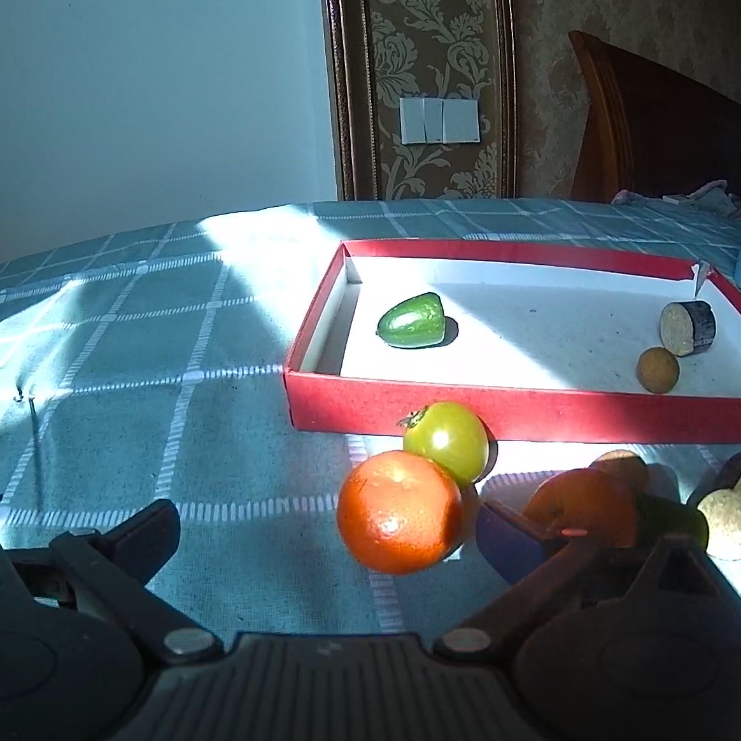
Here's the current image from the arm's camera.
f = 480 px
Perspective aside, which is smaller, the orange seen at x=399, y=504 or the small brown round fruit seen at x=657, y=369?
The small brown round fruit.

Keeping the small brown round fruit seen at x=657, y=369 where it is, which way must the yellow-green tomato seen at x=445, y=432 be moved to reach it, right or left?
Right.

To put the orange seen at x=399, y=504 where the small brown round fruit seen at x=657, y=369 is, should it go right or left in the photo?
Right.

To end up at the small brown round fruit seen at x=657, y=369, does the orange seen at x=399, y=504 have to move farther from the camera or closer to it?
Farther.

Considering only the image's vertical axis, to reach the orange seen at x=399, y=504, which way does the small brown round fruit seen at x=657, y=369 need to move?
Down.

